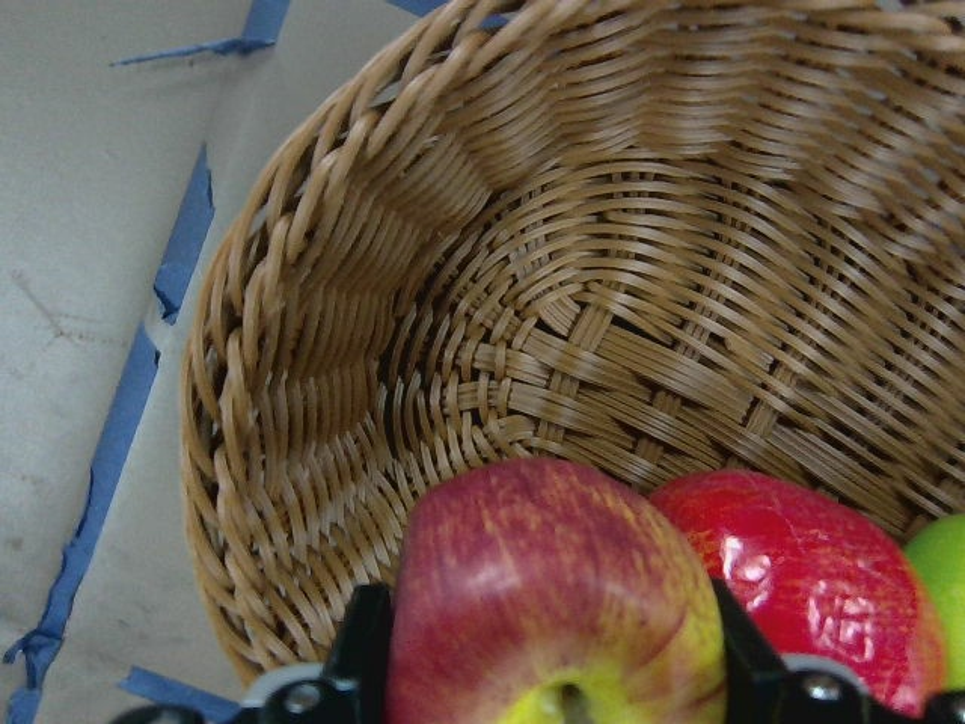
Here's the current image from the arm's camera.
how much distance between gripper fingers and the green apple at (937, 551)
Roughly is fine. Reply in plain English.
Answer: approx 117 millimetres
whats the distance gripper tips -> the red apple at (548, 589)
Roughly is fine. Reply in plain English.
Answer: That's about 42 millimetres.
